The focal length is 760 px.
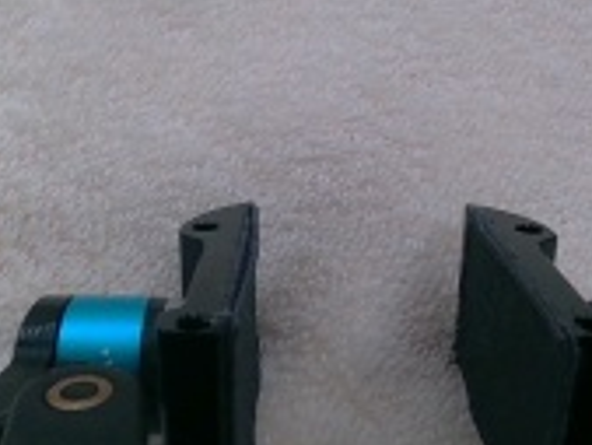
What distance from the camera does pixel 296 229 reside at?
0.123 metres

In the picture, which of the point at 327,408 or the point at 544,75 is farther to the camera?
the point at 544,75

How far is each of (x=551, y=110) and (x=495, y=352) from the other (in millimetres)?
67

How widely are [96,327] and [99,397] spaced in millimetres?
13

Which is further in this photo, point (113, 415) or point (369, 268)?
point (369, 268)

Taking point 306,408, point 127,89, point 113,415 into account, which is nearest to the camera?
point 113,415

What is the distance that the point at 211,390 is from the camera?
0.071 m

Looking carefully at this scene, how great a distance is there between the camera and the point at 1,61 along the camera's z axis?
0.439ft

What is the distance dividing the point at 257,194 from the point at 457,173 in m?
0.032

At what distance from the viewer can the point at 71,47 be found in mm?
136

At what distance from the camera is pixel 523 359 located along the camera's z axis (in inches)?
3.04

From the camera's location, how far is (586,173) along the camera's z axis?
0.132 m

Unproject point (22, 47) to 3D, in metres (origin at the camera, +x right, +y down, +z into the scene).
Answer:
(-0.049, -0.031, 0.135)

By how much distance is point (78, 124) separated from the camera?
0.423 ft

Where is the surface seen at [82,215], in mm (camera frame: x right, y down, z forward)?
(-34, -1, 121)

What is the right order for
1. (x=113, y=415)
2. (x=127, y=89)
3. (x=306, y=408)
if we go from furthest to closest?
(x=127, y=89) → (x=306, y=408) → (x=113, y=415)

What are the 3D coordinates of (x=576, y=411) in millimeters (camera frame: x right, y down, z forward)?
(25, 17, 68)

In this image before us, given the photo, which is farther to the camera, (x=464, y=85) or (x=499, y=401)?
(x=464, y=85)

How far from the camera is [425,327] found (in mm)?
116

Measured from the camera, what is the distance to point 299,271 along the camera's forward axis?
120 millimetres

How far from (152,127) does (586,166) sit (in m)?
0.075

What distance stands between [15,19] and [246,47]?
4.2 centimetres
